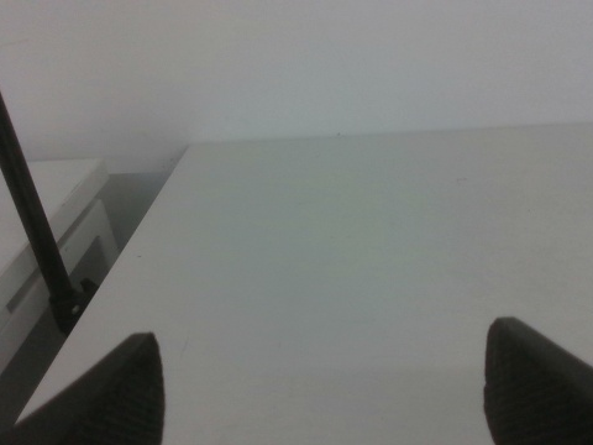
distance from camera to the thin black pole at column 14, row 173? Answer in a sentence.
Its depth is about 0.432 meters.
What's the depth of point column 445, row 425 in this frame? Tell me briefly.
Approximately 0.282 meters.
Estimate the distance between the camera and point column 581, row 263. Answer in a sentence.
I'd estimate 0.388 meters.
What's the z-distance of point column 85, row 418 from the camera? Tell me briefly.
Approximately 0.081 meters.
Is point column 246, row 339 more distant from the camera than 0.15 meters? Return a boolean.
True
